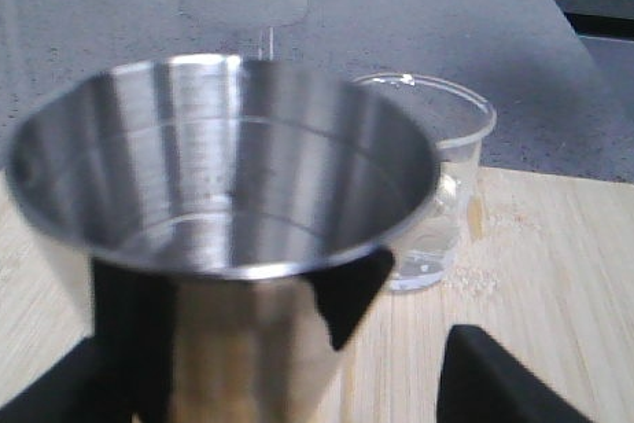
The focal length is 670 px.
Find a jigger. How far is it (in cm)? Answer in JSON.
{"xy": [220, 203], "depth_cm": 9.9}
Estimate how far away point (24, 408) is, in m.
0.083
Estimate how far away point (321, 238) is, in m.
0.097
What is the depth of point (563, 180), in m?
0.299
